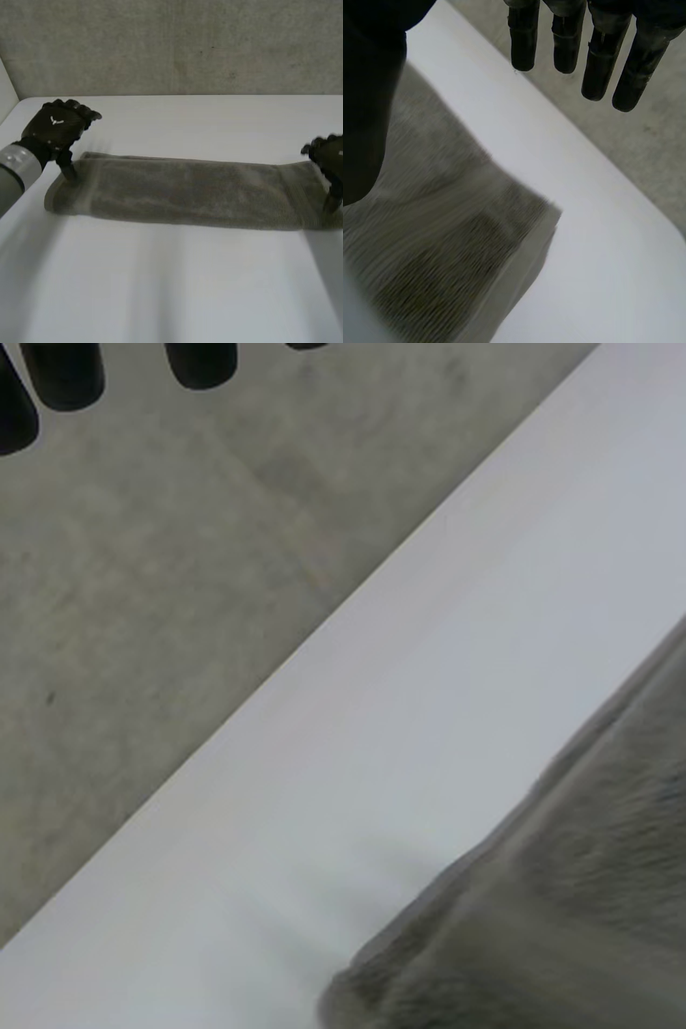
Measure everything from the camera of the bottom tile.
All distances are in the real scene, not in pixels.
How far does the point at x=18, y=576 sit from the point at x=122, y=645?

About 0.083 meters.

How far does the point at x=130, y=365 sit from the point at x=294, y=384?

About 0.125 meters.

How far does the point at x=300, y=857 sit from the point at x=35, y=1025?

About 0.175 meters.

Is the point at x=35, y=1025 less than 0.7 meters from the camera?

Yes.

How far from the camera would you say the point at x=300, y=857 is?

About 0.397 meters.

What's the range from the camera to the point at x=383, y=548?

About 0.681 meters.

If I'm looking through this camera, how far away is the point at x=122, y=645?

About 0.591 meters.

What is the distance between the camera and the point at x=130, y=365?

About 0.580 meters.

